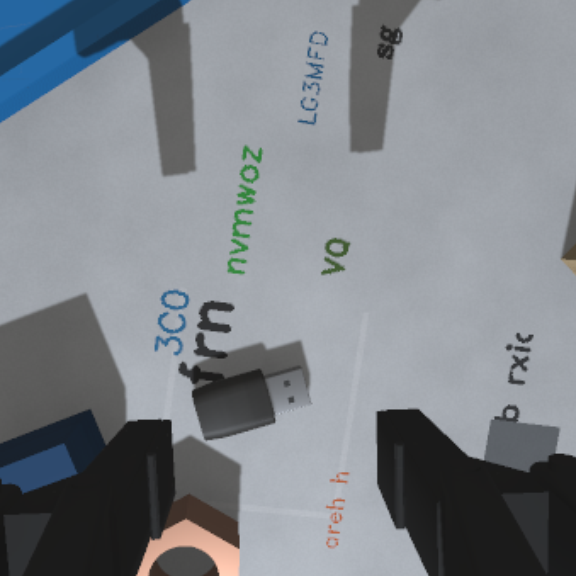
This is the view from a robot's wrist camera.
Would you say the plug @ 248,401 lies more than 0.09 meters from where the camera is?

yep

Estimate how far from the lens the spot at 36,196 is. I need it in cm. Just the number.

17.4

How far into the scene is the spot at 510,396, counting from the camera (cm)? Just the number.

19.6

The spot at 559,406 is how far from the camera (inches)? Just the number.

7.8

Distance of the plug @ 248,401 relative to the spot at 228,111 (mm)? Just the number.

88

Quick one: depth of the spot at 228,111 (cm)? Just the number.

17.8

